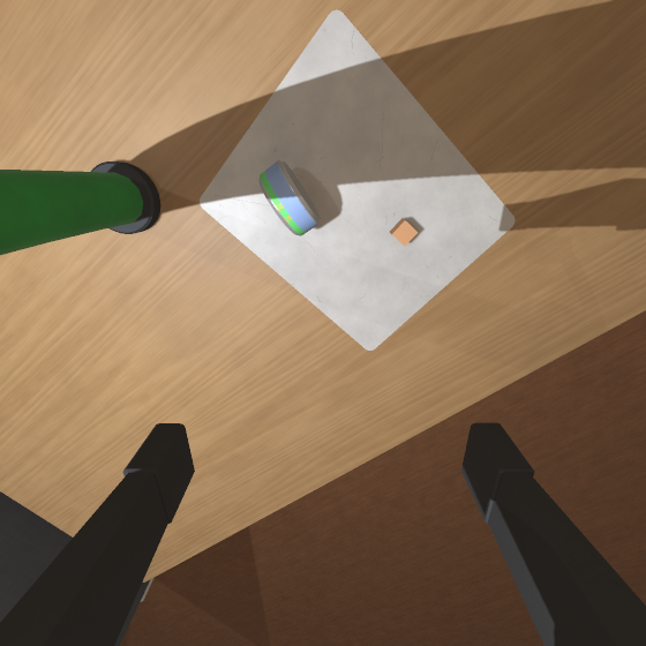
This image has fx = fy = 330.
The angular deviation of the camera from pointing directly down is 24 deg.
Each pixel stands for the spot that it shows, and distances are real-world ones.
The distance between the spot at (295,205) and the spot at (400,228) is 15 cm.
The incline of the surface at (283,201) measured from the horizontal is 2 deg.
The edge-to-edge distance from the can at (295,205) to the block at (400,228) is 10 cm.
